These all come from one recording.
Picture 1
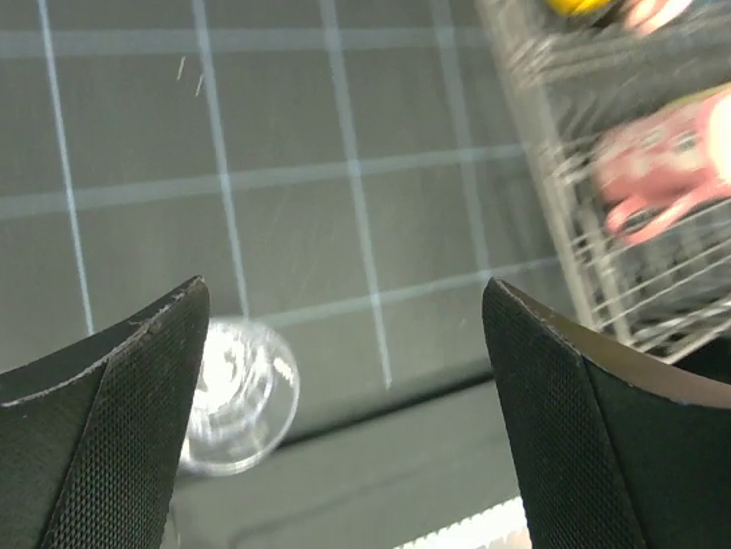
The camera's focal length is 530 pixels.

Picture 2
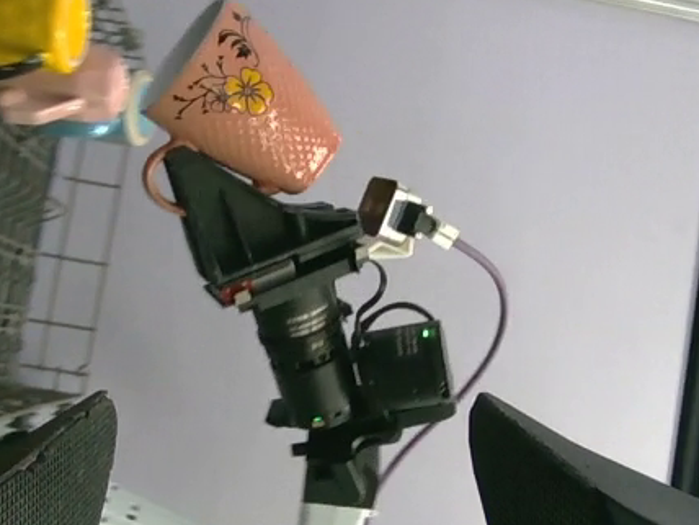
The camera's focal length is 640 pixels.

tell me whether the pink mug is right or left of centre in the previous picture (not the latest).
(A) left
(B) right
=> (B)
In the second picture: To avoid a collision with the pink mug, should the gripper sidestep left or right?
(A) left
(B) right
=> (B)
